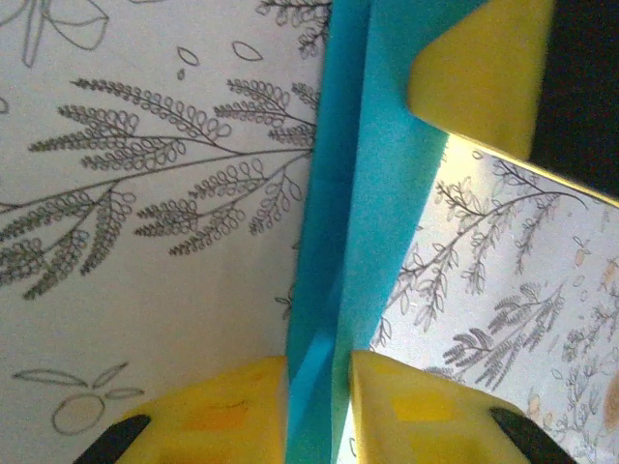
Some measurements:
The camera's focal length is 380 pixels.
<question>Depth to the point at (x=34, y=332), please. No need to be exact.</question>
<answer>About 67 millimetres</answer>
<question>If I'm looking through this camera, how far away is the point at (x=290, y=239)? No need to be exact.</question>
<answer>About 94 millimetres</answer>
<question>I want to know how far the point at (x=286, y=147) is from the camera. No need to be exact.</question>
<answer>About 90 millimetres</answer>
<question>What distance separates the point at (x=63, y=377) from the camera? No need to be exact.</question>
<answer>About 71 millimetres</answer>
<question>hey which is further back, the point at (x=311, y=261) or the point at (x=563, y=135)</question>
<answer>The point at (x=311, y=261)</answer>
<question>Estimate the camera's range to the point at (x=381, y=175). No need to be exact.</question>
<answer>About 103 millimetres</answer>
